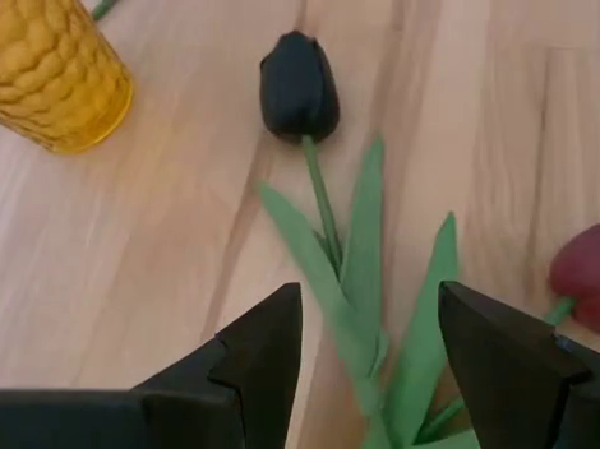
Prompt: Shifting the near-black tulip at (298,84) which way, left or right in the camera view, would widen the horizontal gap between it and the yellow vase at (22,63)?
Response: right

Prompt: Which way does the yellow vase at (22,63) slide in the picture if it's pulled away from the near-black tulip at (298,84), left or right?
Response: left

